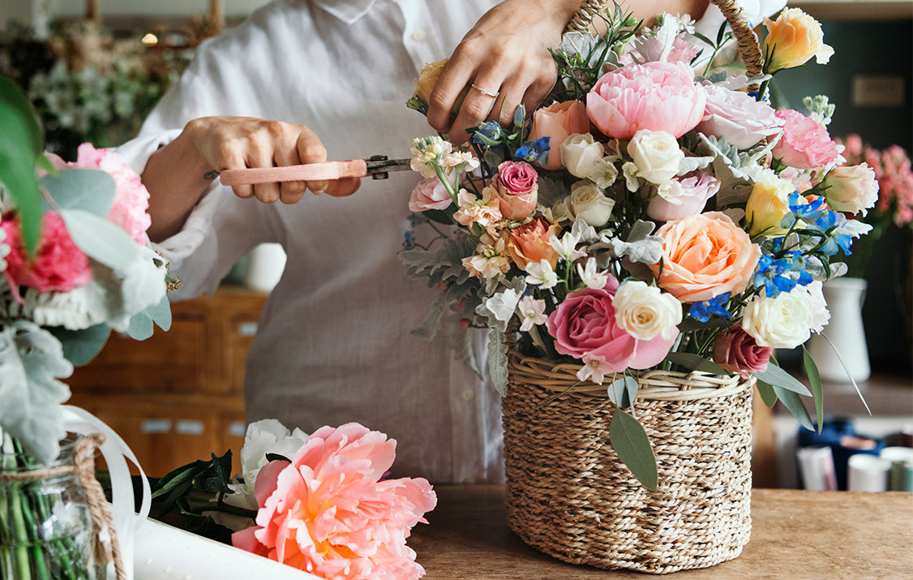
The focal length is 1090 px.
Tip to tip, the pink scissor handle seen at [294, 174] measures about 0.12 metres.
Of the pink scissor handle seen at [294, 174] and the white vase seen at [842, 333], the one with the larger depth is the white vase.
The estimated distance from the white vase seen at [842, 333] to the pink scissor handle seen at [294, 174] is 1.31 metres.
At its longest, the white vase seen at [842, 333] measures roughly 0.18 metres.
